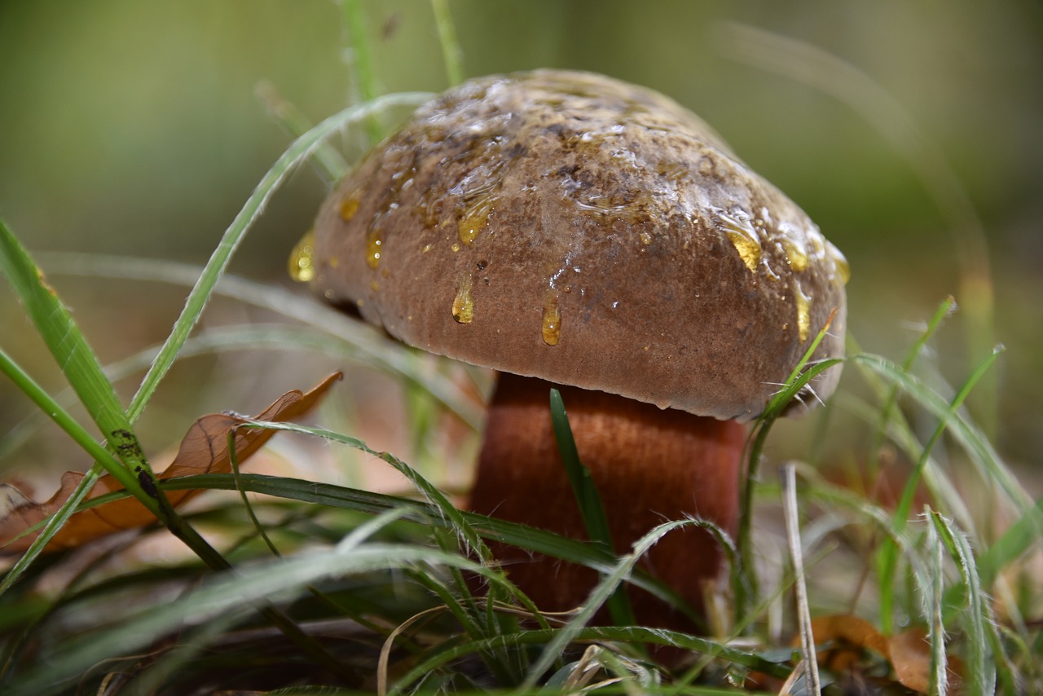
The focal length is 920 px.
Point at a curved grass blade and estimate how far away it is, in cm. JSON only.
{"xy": [291, 309], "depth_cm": 19.0}
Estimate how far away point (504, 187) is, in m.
0.128
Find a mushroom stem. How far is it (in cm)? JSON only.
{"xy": [627, 486], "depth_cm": 14.7}
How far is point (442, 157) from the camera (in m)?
0.136
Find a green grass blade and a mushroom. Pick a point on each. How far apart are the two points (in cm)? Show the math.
Green grass blade: pixel (420, 517), depth ≈ 12.0 cm
Mushroom: pixel (591, 304), depth ≈ 12.1 cm
Difference across the image ≈ 3.6 cm
Depth difference = 12.1 - 12.0 = 0.1 cm
Total distance = √(difference across the image² + depth difference²) = √(3.6² + 0.1²) = 3.6 cm
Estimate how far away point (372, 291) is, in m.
0.133
